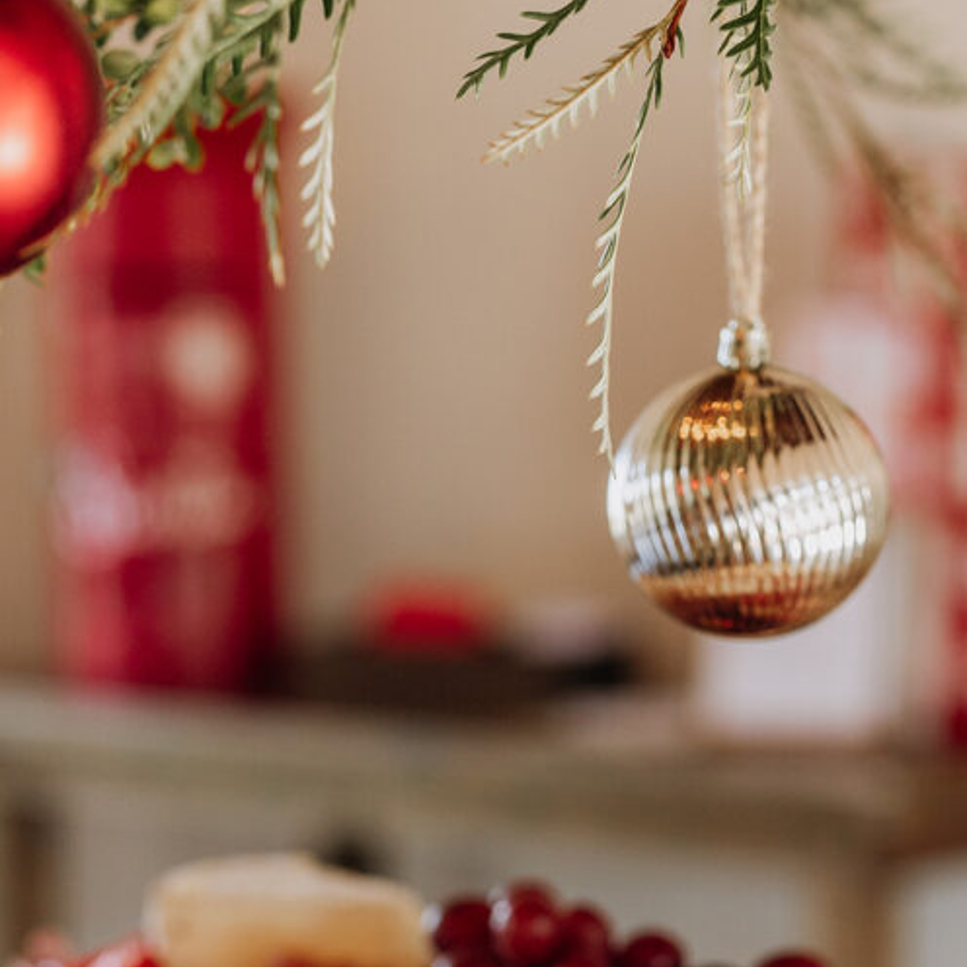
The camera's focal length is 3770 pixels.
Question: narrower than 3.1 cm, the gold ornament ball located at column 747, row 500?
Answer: no

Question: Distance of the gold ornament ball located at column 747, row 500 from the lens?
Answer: It's about 33.4 in away.

